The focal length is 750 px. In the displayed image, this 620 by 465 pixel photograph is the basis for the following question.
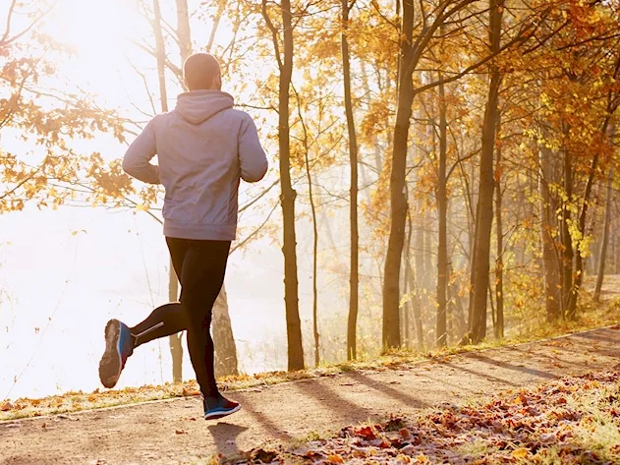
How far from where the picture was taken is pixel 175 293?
17.4m

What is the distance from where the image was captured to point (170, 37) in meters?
17.0

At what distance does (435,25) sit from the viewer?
1094 centimetres

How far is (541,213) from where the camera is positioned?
1944cm

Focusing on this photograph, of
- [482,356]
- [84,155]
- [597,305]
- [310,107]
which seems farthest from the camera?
[597,305]

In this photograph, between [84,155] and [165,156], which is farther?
[84,155]

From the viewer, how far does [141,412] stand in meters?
5.66

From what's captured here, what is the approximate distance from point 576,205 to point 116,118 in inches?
375

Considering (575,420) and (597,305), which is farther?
(597,305)

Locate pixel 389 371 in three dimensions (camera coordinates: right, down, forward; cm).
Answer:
(88, 153, 822)

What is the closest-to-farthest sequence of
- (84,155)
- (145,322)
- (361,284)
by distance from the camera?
(145,322)
(84,155)
(361,284)

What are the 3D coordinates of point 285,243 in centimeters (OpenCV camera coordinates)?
(-29, 13, 886)

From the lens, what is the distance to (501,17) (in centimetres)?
1316

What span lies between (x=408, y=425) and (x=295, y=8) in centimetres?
803

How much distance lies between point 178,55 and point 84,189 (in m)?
4.80

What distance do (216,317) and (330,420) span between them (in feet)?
34.9

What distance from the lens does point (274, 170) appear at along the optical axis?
1681 centimetres

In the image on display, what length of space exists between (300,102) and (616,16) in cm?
610

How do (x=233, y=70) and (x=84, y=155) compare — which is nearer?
(x=84, y=155)

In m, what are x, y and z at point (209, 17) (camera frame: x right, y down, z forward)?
(-2.07, -4.46, 15.66)

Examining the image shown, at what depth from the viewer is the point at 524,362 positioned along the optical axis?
346 inches

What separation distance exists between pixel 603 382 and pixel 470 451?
9.87ft

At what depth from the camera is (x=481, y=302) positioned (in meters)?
13.9
